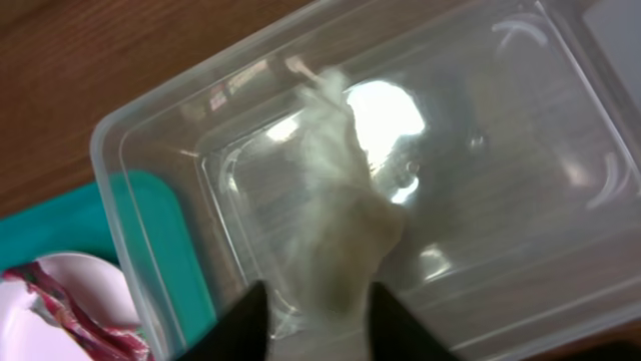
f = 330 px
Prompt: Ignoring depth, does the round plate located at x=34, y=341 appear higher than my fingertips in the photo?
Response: No

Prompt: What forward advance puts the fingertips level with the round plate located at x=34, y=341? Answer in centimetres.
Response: Roughly 12.6cm

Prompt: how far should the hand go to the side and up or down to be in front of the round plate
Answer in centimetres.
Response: Left by 25.1cm, down by 17.7cm

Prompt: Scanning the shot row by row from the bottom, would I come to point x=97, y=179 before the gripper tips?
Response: No

